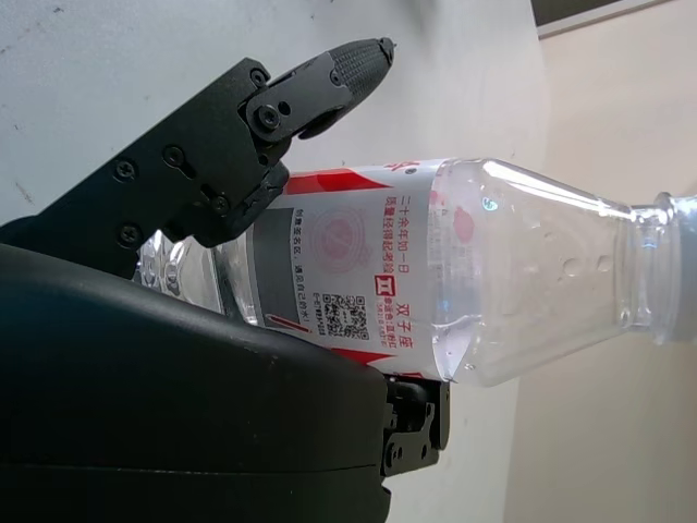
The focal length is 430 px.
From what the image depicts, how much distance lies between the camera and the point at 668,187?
0.703 meters

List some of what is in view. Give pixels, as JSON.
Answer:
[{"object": "bottle", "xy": [457, 306]}]
